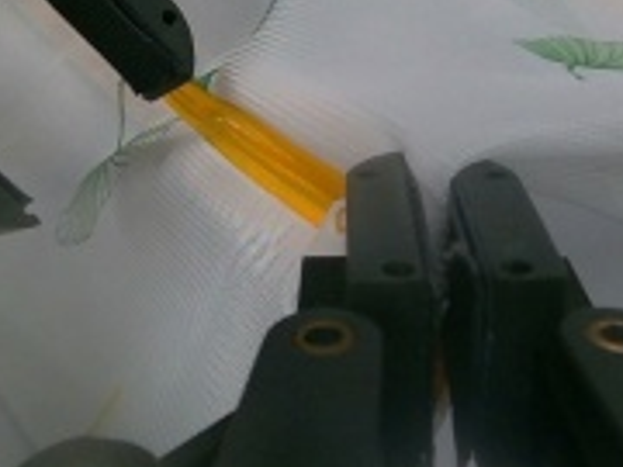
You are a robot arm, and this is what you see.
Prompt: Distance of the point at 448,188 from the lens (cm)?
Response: 10.6 cm

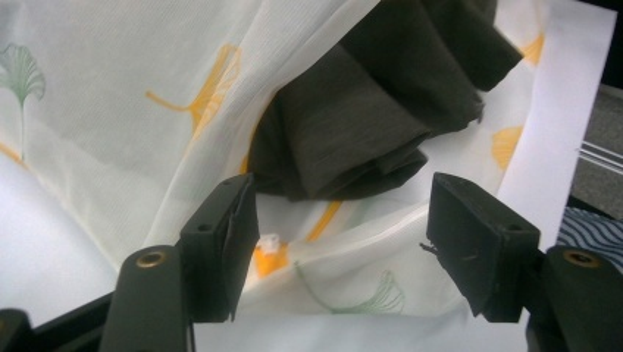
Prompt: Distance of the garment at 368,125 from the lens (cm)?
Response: 17.1 cm

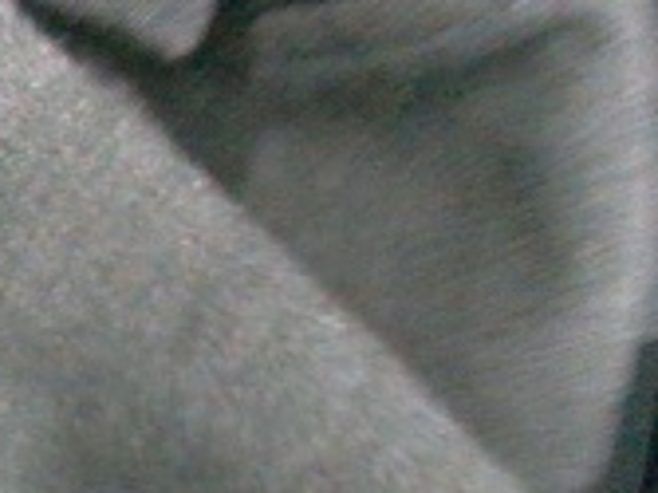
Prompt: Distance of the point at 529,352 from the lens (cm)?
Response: 9.5 cm

